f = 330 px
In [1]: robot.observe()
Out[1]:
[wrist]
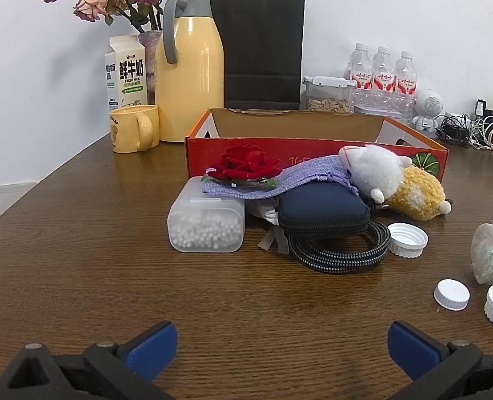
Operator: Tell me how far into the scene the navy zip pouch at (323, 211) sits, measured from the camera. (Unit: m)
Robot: ~0.246 meters
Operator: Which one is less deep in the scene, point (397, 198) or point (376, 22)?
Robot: Point (397, 198)
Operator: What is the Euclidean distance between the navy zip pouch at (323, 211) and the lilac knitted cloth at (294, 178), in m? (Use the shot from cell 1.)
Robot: ~0.060 meters
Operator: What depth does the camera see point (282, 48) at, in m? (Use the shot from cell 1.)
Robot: ~0.687 meters
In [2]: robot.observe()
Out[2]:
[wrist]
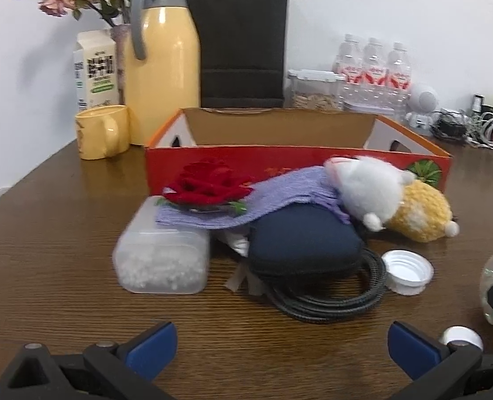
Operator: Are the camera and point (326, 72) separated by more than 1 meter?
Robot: No
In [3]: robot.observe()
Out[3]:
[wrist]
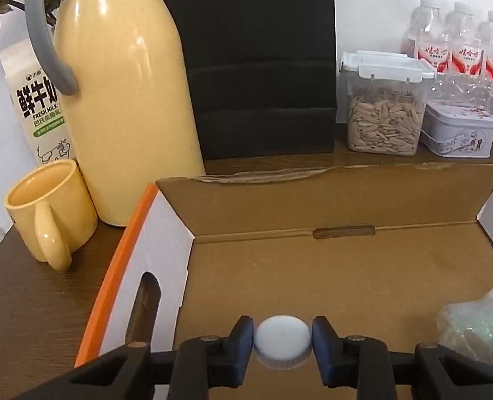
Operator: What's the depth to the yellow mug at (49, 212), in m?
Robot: ~0.274 meters
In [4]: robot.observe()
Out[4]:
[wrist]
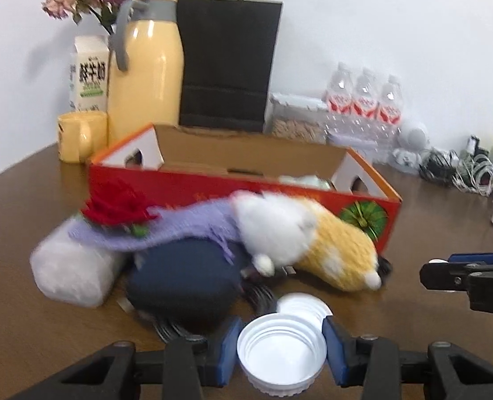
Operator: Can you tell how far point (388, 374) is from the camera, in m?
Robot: ~0.071 meters
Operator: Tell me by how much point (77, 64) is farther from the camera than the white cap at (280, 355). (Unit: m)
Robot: ~0.462 meters
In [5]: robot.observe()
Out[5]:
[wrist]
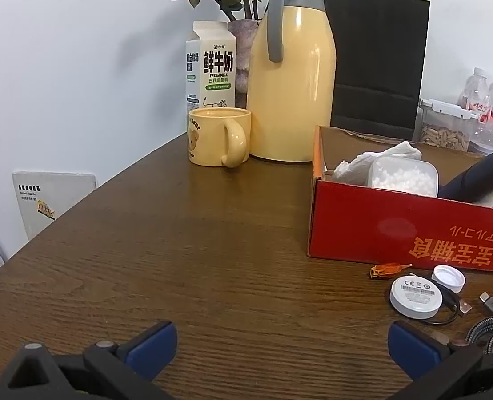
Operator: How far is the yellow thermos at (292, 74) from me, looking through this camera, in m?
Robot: ~0.464 meters
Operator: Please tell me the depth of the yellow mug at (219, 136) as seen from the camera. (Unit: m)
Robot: ~0.466 meters
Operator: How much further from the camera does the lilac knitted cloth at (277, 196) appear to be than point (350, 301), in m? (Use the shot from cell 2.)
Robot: ~0.052 meters
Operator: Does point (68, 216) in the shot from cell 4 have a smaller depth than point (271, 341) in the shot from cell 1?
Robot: No
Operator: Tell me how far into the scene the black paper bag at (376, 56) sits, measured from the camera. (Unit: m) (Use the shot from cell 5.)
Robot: ~0.548 meters
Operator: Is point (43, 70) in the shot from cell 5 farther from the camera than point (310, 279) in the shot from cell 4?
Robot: Yes
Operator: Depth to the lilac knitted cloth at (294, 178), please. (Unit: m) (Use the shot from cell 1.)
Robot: ~0.297 meters
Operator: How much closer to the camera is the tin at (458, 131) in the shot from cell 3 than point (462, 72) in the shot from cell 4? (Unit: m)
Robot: 0.313 meters
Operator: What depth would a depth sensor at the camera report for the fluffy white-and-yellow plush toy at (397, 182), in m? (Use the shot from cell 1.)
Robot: ~0.279 meters
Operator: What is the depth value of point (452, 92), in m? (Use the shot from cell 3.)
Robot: ~0.425 meters
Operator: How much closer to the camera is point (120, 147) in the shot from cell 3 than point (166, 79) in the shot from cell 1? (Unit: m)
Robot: 0.291 meters
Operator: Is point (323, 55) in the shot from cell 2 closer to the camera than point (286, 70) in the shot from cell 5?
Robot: No
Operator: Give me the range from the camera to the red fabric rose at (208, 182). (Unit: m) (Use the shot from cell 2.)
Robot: ~0.228 meters
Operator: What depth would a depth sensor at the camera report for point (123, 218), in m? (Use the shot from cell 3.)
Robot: ~0.340 meters
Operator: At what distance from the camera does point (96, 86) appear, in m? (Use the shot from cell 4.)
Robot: ~0.625 meters
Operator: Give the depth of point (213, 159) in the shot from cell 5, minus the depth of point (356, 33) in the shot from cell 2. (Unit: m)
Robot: -0.226 meters
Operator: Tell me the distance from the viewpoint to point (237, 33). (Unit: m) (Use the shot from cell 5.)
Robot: ~0.571 meters
